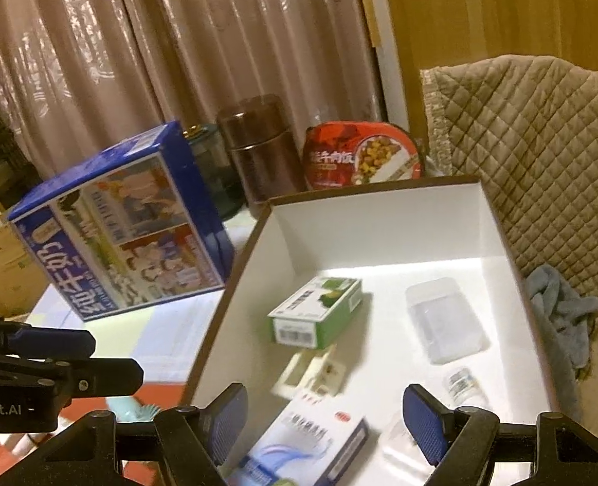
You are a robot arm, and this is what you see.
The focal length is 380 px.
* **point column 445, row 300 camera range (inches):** 15.8
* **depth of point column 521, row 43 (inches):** 20.3
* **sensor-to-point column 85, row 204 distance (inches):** 17.3
